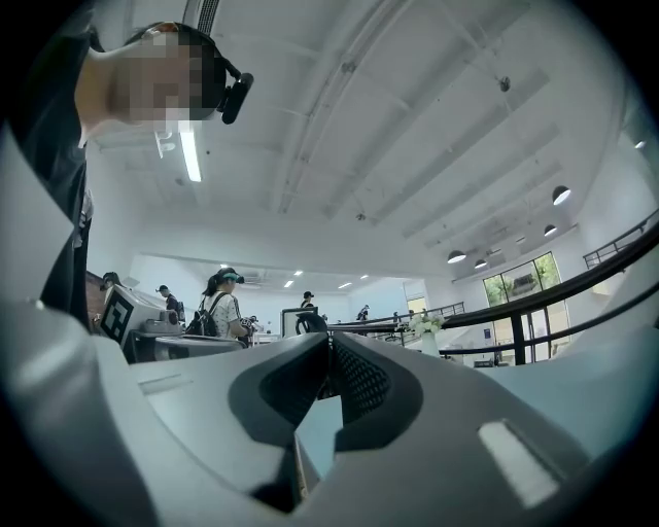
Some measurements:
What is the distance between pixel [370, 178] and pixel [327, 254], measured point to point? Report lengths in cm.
Pixel [327, 254] lies at a distance from pixel [370, 178] of about 192.6cm.
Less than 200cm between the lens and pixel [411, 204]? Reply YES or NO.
NO.
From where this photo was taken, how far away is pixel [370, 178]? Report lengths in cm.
Pixel [370, 178] has a depth from the camera of 297.8cm.
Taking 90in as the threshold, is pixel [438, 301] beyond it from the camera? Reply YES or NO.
YES.
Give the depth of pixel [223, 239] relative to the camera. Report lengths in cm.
The distance from the camera to pixel [223, 239] is 273.9cm.
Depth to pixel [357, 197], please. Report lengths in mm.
In this image, the depth of pixel [357, 197] is roughly 3461mm.
